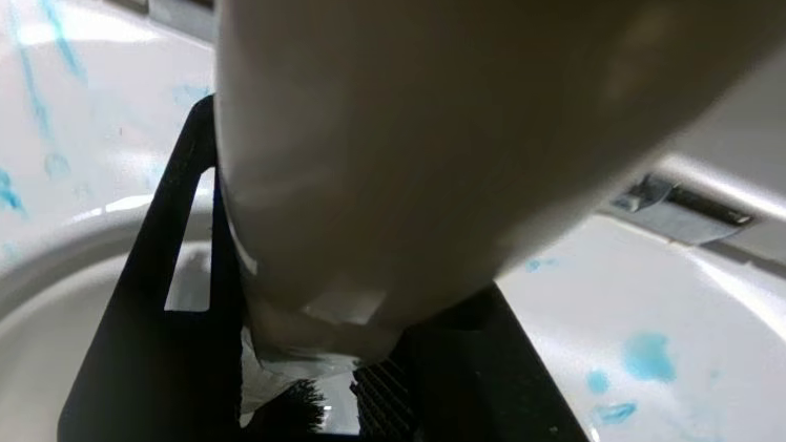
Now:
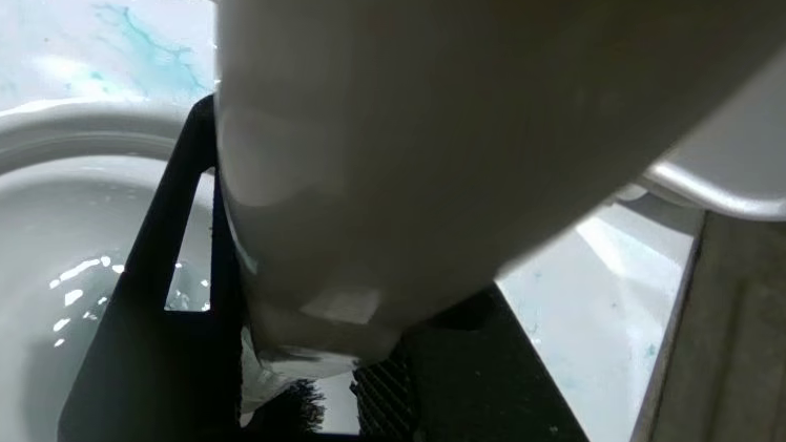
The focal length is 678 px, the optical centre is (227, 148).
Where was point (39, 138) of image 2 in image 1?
[119, 238]
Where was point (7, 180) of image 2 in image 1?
[87, 277]
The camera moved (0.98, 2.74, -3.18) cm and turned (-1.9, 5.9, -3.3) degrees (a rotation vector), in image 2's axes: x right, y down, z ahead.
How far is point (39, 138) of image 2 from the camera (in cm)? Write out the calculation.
Same point in image 1: (119, 238)
Lens distortion: small
Without the rotation = (119, 238) rotated by (1.9, -5.9, 3.3) degrees = (42, 208)
Disparity in y = 208 − 138 = 70 px
Pixels from centre = 208 − 148 = 60 px
Depth = (focal length × move down − pixels from centre × move ahead) ÷ disparity = (678 × 2.74 − 60 × (-3.18)) ÷ 70 = (1857.72 − (-190.8)) ÷ 70 = 2048.52 ÷ 70 = 29.3 cm
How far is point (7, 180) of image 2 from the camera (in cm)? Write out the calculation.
Same point in image 1: (87, 277)
Lens distortion: small
Without the rotation = (87, 277) rotated by (1.9, -5.9, 3.3) degrees = (7, 247)
Disparity in y = 247 − 180 = 67 px
Pixels from centre = 247 − 148 = 99 px
Depth = (focal length × move down − pixels from centre × move ahead) ÷ disparity = (678 × 2.74 − 99 × (-3.18)) ÷ 67 = (1857.72 − (-314.82)) ÷ 67 = 2172.54 ÷ 67 = 32.4 cm
